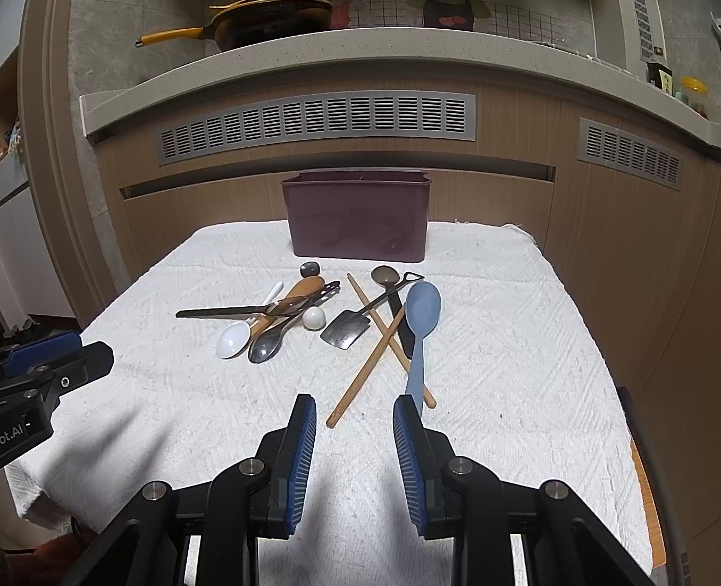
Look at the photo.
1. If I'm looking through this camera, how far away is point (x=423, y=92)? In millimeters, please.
approximately 444 millimeters
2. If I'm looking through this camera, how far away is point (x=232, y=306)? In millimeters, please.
approximately 343 millimeters
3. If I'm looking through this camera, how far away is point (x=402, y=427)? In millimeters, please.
approximately 99 millimeters
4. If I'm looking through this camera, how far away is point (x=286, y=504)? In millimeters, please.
approximately 64 millimeters
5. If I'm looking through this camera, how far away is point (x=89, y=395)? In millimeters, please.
approximately 221 millimeters
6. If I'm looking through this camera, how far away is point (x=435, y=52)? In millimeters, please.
approximately 387 millimeters
